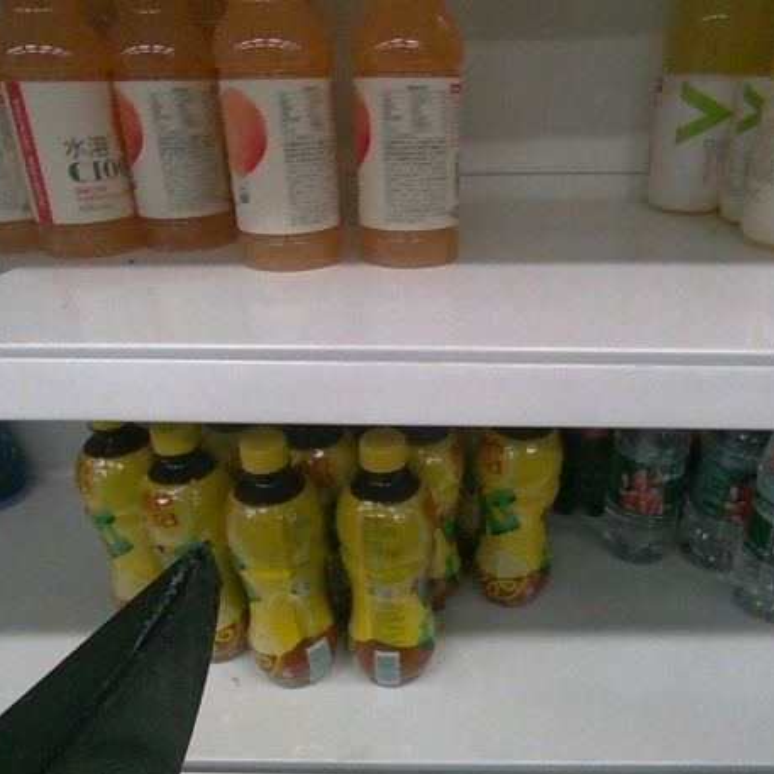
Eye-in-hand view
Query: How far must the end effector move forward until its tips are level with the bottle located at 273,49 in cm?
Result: 33.7
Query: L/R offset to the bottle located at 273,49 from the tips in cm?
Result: 9.1 left
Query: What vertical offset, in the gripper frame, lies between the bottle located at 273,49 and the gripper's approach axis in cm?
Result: 5.8 up
